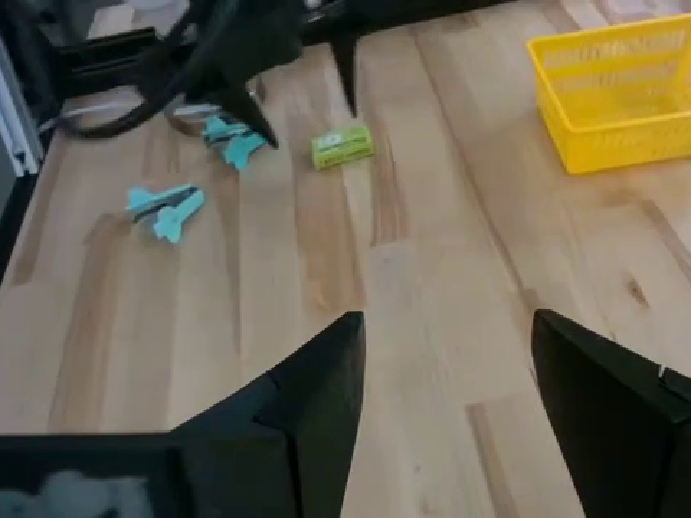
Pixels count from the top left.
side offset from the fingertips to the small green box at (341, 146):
2.8 inches left
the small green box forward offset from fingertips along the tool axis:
11.9 inches
